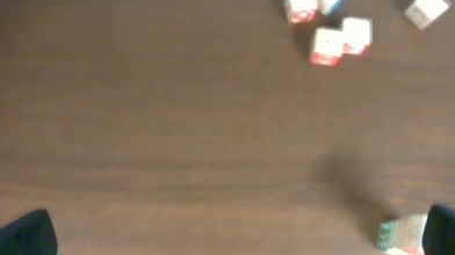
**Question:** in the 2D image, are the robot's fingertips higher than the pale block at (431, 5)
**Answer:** No.

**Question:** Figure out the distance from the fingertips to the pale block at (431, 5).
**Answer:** Distance from the fingertips to the pale block at (431, 5): 44 cm.

